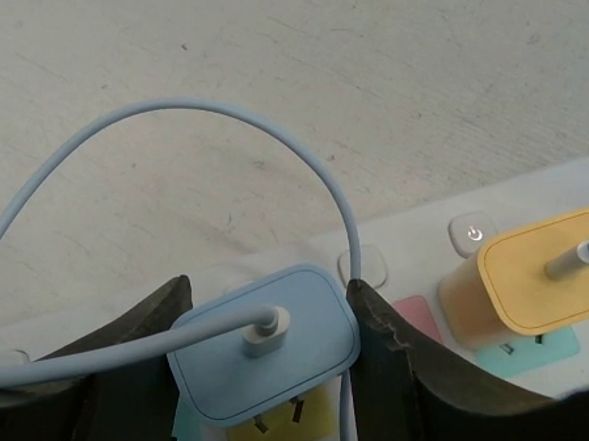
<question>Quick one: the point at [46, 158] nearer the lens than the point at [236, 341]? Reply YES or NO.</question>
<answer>NO</answer>
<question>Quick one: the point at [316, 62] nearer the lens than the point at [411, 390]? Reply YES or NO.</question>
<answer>NO</answer>
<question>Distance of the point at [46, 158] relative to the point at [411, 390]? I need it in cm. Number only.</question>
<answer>21.2</answer>
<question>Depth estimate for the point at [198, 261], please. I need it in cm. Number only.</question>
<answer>21.3</answer>
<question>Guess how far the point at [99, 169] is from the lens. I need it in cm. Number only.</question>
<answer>23.1</answer>
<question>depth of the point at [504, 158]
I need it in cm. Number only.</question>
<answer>22.8</answer>
